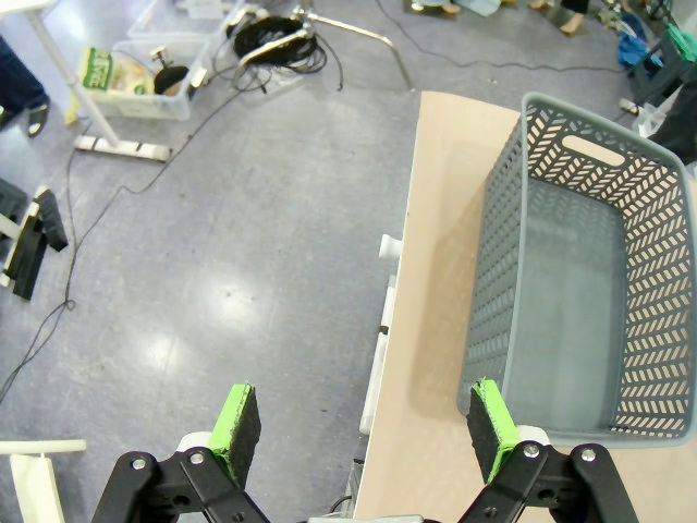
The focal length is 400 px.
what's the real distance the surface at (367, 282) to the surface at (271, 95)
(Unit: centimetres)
87.0 cm
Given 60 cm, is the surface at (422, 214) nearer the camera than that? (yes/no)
yes
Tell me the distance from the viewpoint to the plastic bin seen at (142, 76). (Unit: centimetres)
146.0 cm
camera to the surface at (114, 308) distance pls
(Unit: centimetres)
118.6 cm
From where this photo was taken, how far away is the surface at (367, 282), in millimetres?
1256 mm
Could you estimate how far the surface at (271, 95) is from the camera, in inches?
59.0 in
